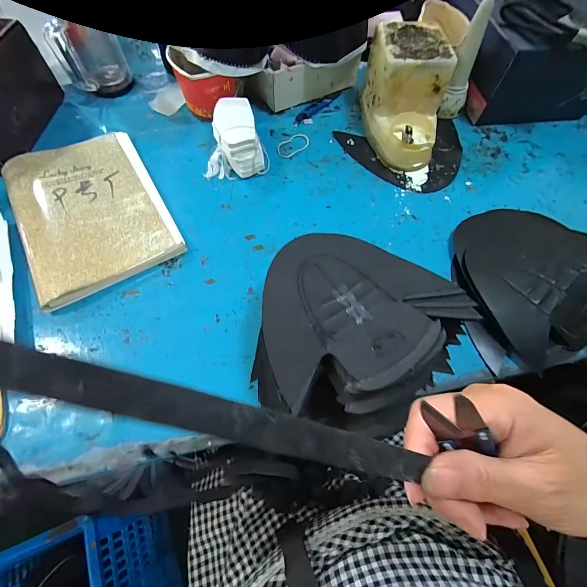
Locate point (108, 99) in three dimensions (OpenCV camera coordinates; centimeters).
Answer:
(-33.4, -35.0, 55.1)

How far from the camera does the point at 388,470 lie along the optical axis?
5.04 inches

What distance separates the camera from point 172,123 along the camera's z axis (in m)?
0.520

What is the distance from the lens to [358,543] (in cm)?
29.6

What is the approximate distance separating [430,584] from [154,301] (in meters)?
0.387

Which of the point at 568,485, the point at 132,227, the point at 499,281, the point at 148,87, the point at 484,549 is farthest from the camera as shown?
the point at 148,87

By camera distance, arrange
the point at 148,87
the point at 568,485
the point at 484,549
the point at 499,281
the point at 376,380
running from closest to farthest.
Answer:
the point at 568,485, the point at 376,380, the point at 484,549, the point at 499,281, the point at 148,87

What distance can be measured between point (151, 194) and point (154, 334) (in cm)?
20.7

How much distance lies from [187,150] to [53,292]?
28.5 cm

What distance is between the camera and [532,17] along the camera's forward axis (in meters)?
0.432

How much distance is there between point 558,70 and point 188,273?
60.7cm

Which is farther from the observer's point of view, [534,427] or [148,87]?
[148,87]

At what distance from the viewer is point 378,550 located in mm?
277

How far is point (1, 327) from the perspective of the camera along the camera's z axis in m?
0.340

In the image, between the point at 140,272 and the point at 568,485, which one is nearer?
the point at 568,485

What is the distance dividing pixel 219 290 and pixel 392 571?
1.071 feet

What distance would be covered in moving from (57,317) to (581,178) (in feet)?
2.517

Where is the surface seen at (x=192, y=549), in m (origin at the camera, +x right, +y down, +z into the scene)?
(-0.127, 0.321, 0.380)

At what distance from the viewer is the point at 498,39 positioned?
0.451 m

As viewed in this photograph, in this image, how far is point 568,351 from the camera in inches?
13.92

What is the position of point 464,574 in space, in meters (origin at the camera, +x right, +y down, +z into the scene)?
(0.149, 0.245, 0.263)

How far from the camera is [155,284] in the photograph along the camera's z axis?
38.4 cm

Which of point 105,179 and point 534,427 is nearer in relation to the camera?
point 534,427
